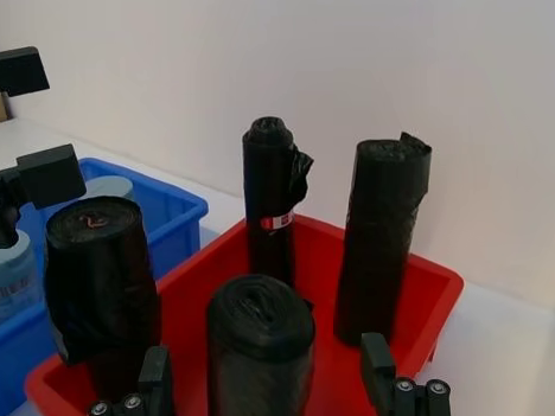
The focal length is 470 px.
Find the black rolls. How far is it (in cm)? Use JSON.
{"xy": [257, 362], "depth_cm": 15.9}
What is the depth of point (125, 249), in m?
0.221
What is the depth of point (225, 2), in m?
0.467
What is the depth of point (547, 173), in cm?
36.6
